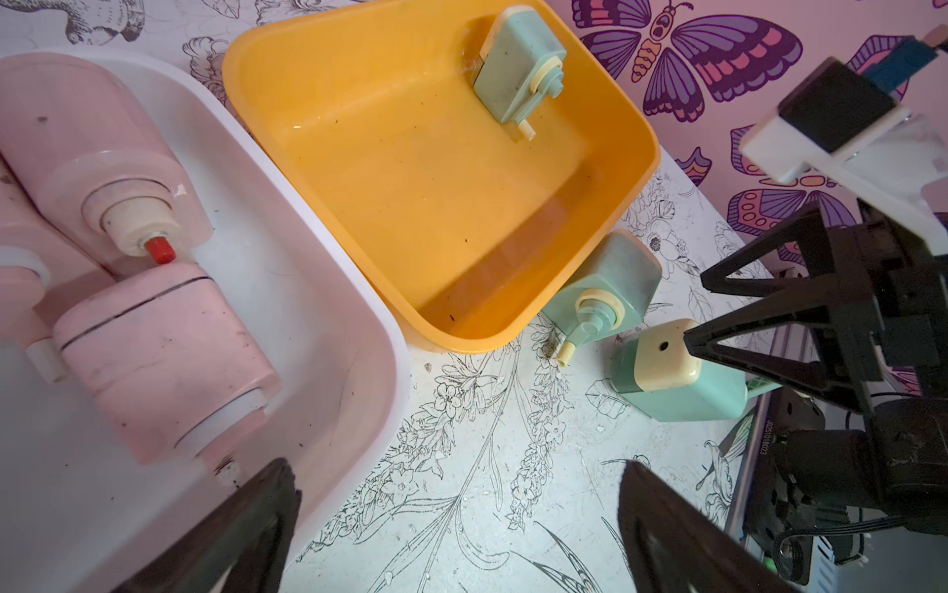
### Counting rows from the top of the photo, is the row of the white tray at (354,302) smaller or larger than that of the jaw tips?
smaller

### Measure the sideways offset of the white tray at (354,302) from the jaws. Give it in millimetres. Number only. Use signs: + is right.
-59

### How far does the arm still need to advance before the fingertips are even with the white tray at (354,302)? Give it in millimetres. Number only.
102

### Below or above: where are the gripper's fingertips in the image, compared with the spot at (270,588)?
above

